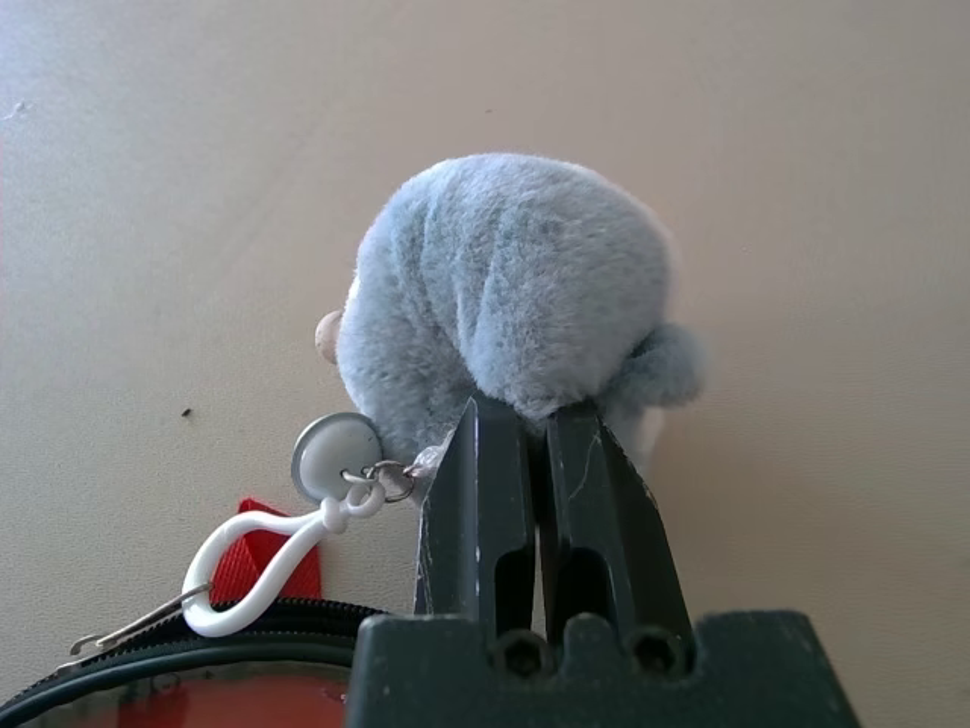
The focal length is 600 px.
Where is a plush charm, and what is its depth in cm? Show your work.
Pixel: (513, 279)
Edge pixels: (508, 402), (514, 155)
Size in the image = sqrt((514 - 508)^2 + (402 - 155)^2) = 247 px
Real size: about 4.6 cm
Depth = focal length * real size / size in the image = 600 * 4.6 / 247 = 11.2 cm
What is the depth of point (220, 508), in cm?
15.6
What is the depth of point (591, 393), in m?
0.107
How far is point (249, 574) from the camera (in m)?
0.140
